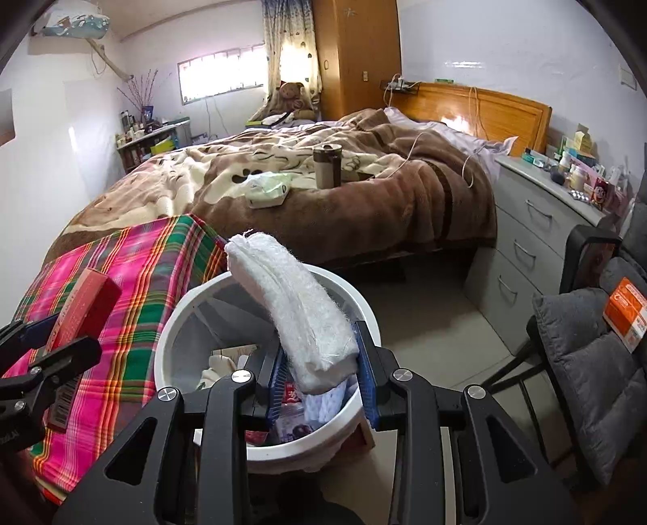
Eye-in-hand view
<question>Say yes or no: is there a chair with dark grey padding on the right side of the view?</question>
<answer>yes</answer>
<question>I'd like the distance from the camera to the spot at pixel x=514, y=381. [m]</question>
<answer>0.567 m</answer>
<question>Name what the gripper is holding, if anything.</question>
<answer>a white plastic-wrapped bundle</answer>
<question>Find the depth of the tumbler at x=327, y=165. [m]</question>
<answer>0.637 m</answer>
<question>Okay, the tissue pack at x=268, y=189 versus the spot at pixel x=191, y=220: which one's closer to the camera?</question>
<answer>the spot at pixel x=191, y=220</answer>
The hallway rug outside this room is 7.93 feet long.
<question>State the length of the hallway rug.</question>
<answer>The hallway rug is 7.93 feet long.</answer>
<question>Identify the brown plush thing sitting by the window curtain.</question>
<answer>a teddy bear</answer>
